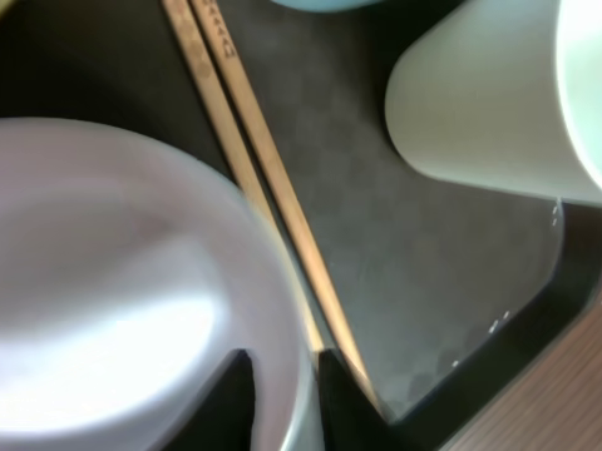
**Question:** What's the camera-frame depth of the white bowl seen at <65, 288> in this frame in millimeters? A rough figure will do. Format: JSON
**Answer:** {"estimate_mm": 125}

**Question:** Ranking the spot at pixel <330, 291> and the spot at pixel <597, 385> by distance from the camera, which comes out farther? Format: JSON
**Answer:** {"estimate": "spot at pixel <597, 385>"}

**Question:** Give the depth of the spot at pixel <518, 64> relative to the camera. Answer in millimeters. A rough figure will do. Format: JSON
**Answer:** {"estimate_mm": 96}

